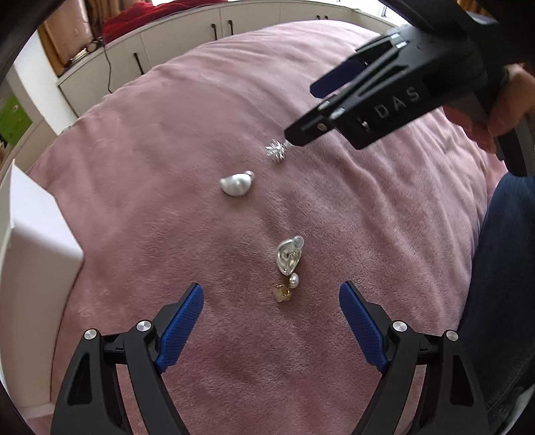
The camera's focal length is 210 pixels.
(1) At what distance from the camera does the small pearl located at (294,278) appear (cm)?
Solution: Approximately 13.9 cm.
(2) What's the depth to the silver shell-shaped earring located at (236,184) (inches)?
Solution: 6.2 in or so.
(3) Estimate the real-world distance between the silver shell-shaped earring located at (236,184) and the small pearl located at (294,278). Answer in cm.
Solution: They're about 8.4 cm apart.
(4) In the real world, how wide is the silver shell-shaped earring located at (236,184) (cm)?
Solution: I'd estimate 2.5 cm.
